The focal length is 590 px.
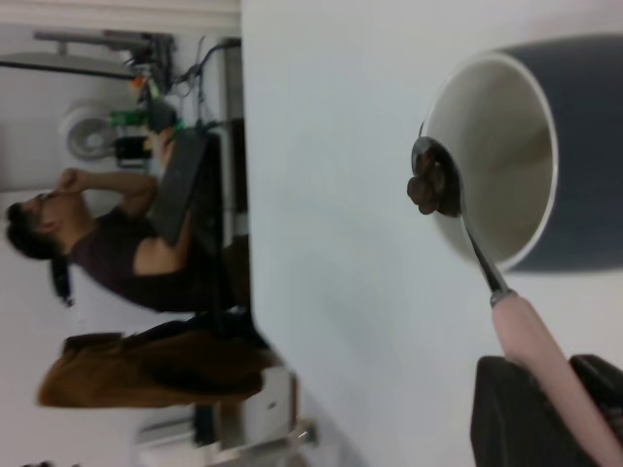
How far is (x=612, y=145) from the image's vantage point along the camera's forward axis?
0.632 ft

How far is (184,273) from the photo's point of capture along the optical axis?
1.980m

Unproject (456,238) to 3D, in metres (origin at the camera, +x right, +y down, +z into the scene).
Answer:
(0.061, 0.000, 0.241)

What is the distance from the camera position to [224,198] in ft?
4.298

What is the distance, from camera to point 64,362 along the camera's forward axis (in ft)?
6.439

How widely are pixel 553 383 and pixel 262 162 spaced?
0.673 metres

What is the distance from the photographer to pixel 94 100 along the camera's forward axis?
8.737ft

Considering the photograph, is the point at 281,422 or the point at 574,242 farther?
the point at 281,422

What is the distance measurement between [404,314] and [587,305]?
18.2 cm

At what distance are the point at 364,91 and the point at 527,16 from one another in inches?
7.37

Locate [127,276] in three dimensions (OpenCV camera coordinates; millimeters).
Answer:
(-592, 125, 1960)

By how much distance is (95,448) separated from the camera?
8.946 feet

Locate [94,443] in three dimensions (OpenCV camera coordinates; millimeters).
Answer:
(-964, 932, 2722)

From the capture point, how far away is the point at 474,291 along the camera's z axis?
1.243 feet

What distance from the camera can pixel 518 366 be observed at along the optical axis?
116mm

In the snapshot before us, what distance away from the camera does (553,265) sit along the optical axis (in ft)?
0.693

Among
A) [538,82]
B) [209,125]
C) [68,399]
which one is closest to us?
[538,82]

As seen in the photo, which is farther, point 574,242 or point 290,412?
point 290,412

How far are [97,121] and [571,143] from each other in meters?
2.669

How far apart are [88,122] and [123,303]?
80.8cm

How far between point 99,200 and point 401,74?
2172 millimetres

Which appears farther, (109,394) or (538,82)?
(109,394)

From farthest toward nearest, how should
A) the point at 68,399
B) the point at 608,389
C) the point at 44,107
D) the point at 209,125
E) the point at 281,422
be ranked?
1. the point at 281,422
2. the point at 44,107
3. the point at 68,399
4. the point at 209,125
5. the point at 608,389
